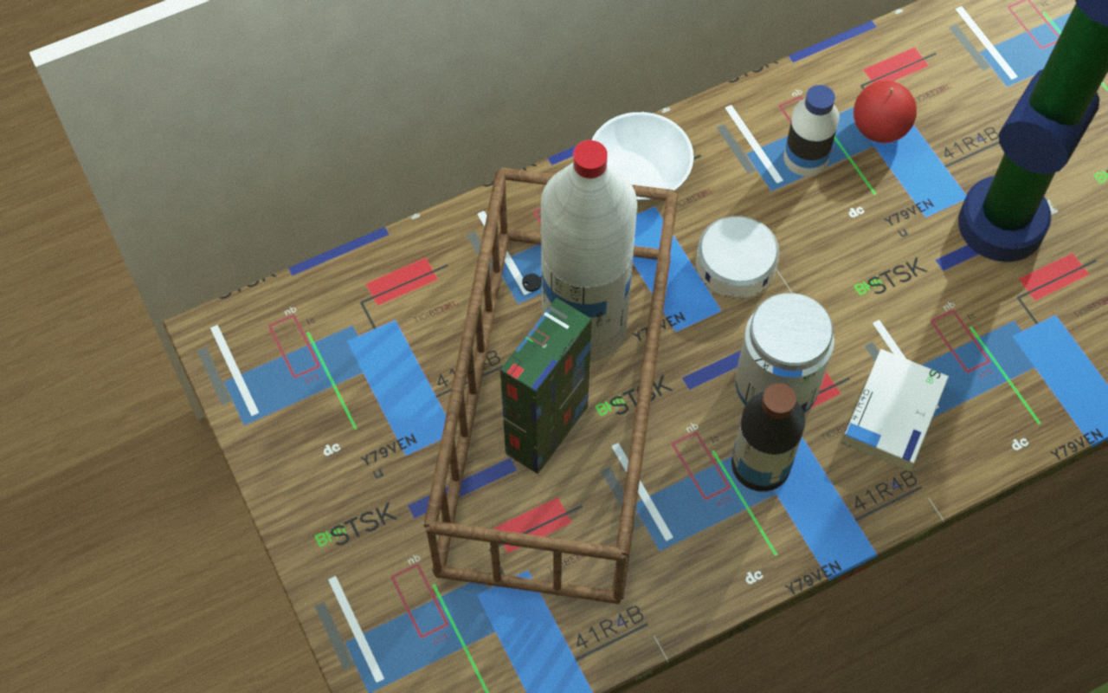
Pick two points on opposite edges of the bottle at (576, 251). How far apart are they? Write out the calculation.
True size: about 8.5 cm
Opposite edges: (541, 251), (633, 251)
Apparent size = 633 - 541 = 92 px
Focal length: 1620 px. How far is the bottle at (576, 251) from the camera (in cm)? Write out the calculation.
Depth = focal length * true size / apparent size = 1620 * 8.5 / 92 = 149.7 cm
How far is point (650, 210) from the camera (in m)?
1.75
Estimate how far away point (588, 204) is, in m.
1.44
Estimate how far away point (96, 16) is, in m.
2.74
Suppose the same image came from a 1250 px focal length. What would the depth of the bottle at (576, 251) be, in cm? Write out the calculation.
Depth = focal length * true size / apparent size = 1250 * 8.5 / 92 = 115.5 cm
